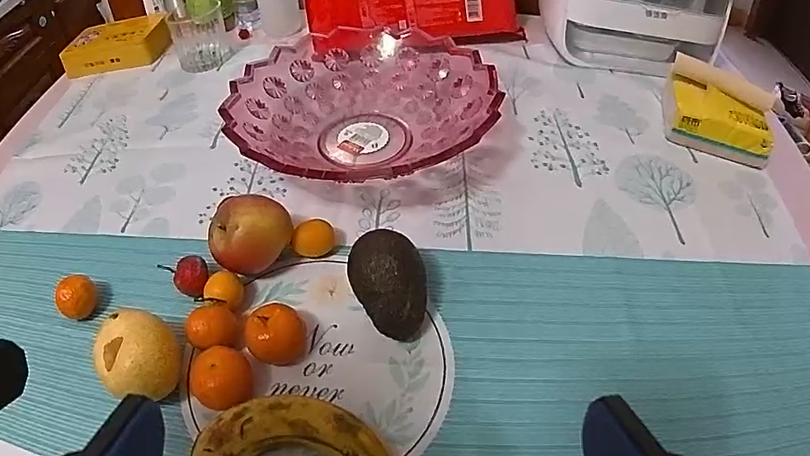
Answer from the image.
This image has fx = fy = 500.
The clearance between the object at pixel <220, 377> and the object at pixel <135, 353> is 0.4 inches.
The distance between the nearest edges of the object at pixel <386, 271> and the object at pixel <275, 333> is 1.7 inches.
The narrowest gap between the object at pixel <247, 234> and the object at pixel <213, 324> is 1.4 inches.
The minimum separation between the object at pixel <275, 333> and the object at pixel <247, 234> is 1.7 inches.
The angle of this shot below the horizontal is 48°.
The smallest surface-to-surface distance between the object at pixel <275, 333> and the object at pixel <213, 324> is 0.4 inches.
